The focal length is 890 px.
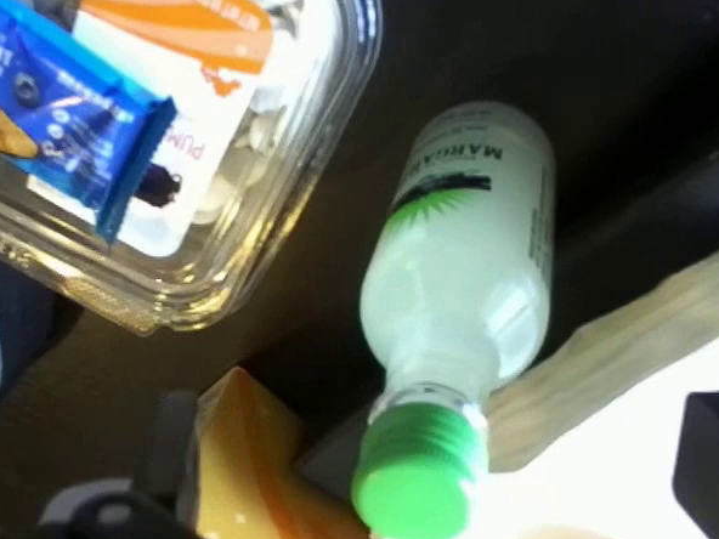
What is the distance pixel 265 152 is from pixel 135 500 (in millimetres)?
146

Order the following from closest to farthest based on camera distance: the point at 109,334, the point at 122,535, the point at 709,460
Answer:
the point at 122,535 < the point at 709,460 < the point at 109,334

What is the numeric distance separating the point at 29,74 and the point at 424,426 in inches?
5.48

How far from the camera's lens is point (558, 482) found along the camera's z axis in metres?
0.266

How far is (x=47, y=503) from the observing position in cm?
45.0

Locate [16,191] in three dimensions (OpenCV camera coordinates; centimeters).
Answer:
(-10.3, -2.4, 26.1)

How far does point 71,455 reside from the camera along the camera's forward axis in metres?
0.428

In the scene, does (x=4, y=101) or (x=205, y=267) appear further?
(x=205, y=267)

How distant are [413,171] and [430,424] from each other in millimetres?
106

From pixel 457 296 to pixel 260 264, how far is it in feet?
0.228

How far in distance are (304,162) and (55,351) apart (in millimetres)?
200

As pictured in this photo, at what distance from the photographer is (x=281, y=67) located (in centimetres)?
23.9

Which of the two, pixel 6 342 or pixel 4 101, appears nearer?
pixel 4 101

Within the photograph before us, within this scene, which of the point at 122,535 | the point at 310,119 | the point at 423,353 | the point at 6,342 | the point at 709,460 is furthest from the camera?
the point at 6,342

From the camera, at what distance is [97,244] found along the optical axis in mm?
265

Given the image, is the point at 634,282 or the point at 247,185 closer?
the point at 247,185

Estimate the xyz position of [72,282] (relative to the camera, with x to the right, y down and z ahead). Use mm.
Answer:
(-91, 4, 277)

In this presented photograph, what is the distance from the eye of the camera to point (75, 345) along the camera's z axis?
0.388 meters

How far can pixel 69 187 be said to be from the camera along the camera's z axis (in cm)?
25.0

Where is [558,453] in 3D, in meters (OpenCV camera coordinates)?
(0.057, 0.054, 0.262)

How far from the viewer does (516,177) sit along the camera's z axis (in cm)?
26.6

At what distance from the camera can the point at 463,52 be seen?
11.77 inches

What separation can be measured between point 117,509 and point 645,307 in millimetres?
195
